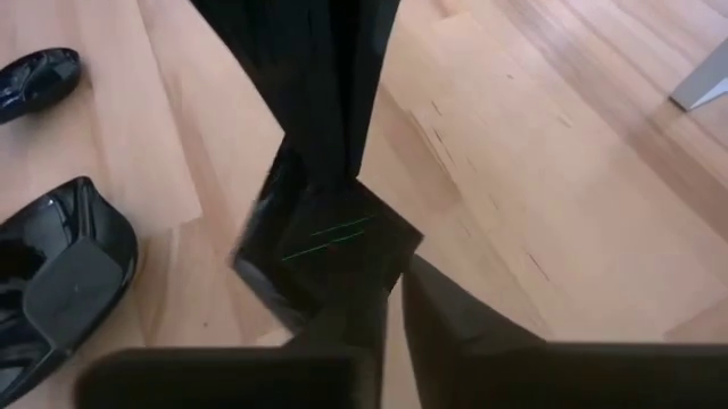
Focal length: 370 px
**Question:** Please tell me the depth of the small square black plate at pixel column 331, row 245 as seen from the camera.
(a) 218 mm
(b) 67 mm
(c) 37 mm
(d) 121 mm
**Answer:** d

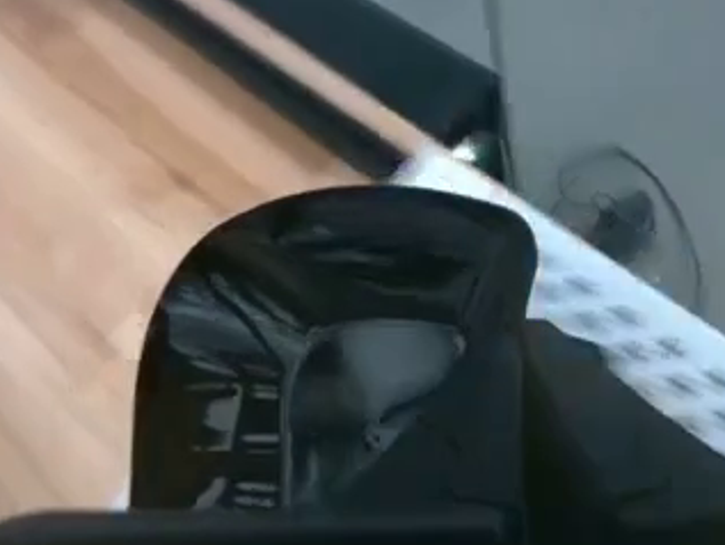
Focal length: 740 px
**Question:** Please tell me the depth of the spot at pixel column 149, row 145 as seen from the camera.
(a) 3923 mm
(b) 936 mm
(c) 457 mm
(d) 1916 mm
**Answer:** c

